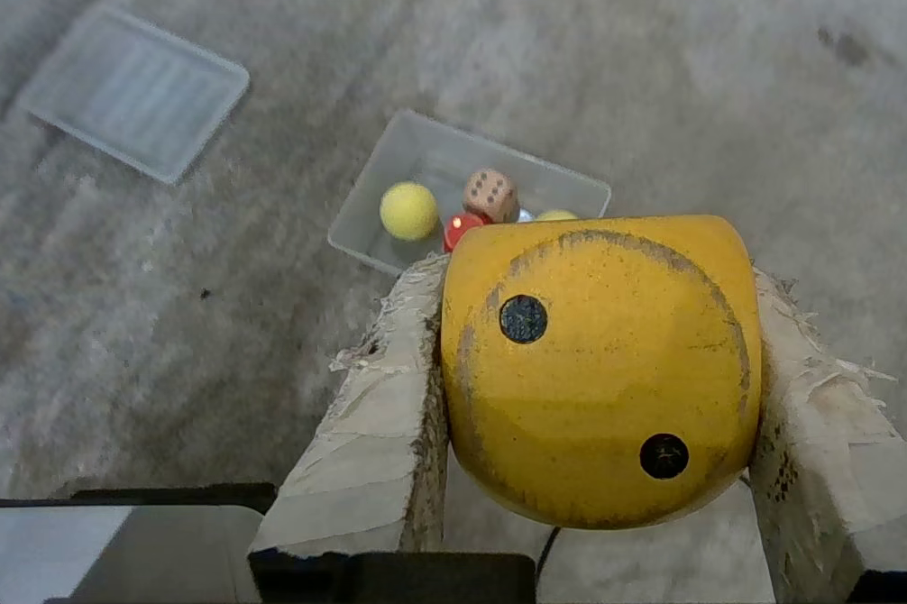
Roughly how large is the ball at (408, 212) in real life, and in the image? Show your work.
Actual size ≈ 6.4 cm
Endpoints: (408, 182), (408, 240)
Apparent size = 240 − 182 = 58 px
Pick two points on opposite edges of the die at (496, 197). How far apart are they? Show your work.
Actual size ≈ 6.2 cm
Endpoints: (467, 184), (517, 207)
Apparent size = √((517 − 467)² + (207 − 184)²) = 55 px
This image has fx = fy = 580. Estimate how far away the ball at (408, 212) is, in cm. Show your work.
Depth = focal length × actual size / apparent size = 580 × 6.4 / 58 = 64.0 cm
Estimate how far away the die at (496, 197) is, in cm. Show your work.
Depth = focal length × actual size / apparent size = 580 × 6.2 / 55 = 65.4 cm
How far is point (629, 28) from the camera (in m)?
0.758
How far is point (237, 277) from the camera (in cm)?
69.4
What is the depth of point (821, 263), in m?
0.661
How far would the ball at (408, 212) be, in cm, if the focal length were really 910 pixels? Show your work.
Depth = focal length × actual size / apparent size = 910 × 6.4 / 58 = 100.4 cm
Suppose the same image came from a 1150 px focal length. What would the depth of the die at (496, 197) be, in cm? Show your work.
Depth = focal length × actual size / apparent size = 1150 × 6.2 / 55 = 129.6 cm
